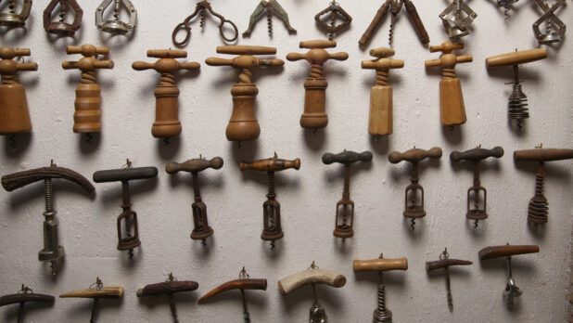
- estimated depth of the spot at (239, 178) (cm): 84.5
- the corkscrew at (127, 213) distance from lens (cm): 81.1
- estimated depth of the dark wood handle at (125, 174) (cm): 79.6
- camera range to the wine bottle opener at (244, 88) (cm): 77.2
